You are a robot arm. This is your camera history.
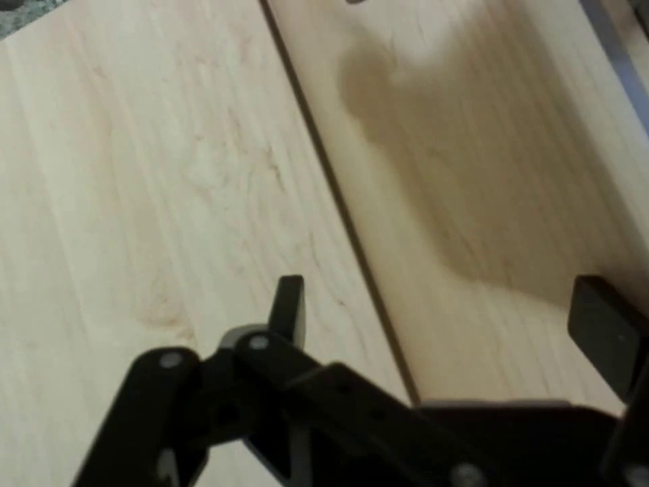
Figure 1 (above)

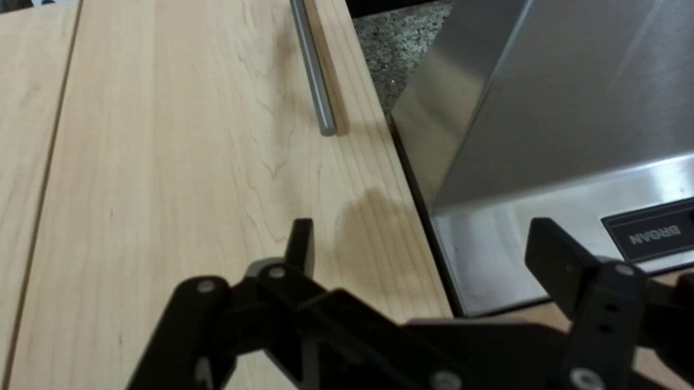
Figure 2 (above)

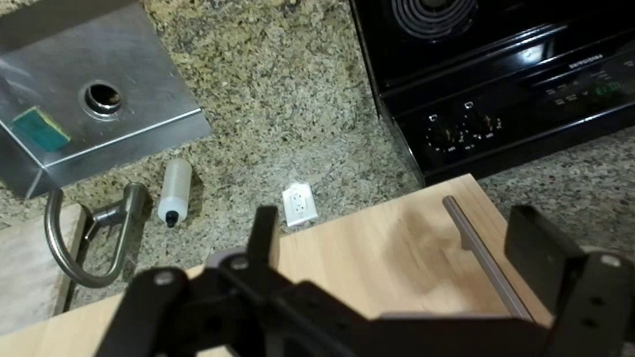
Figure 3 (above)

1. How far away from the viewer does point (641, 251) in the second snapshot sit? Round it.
About 23 centimetres.
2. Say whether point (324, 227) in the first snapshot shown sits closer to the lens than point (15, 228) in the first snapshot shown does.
Yes.
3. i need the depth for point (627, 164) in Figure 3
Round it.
About 77 centimetres.
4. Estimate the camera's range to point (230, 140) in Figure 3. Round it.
About 106 centimetres.
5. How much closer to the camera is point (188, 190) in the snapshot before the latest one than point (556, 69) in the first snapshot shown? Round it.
7 centimetres.
